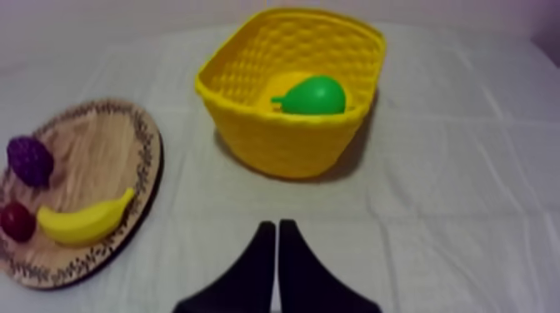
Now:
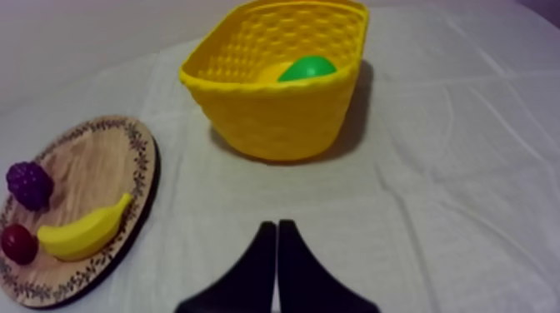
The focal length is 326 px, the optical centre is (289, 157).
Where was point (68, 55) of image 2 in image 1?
[77, 25]
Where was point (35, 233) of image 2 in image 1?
[34, 212]
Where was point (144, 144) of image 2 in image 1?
[149, 137]
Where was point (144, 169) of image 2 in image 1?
[148, 164]
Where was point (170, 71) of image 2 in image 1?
[179, 59]
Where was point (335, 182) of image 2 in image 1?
[328, 205]
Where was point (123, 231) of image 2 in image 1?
[125, 224]
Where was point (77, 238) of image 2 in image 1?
[80, 228]
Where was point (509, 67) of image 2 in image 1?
[508, 110]
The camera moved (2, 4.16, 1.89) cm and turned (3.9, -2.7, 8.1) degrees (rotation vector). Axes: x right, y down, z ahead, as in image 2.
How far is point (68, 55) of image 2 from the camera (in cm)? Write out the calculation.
Match in image 1: (77, 25)
Lens distortion: too large to triangulate
Depth ≈ 54.8 cm
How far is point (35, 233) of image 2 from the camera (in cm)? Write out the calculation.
Match in image 1: (34, 212)
Lens distortion: too large to triangulate
Depth ≈ 32.0 cm
